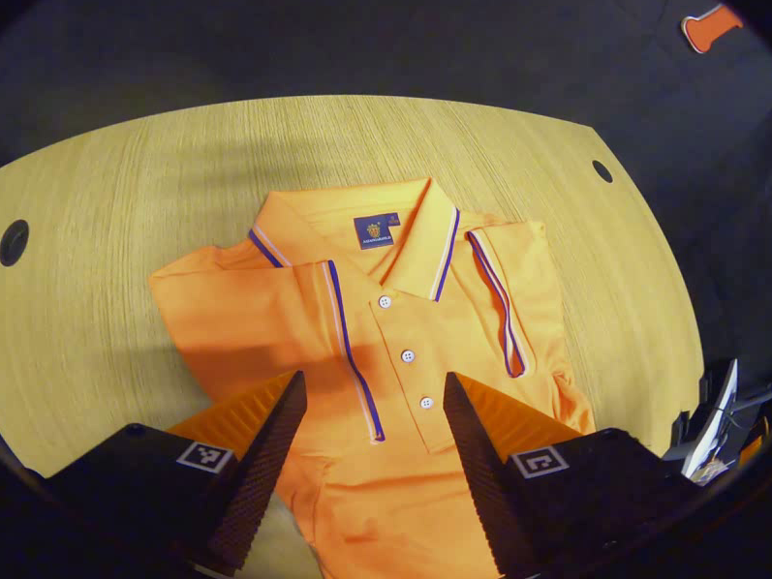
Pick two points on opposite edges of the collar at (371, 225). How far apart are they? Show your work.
True span: about 16.6 cm
Edges: (265, 202), (454, 244)
Apparent span = sqrt((454 - 265)^2 + (244 - 202)^2) = 194 px
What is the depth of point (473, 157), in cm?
33.5
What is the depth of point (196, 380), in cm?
17.6
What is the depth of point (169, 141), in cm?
24.5
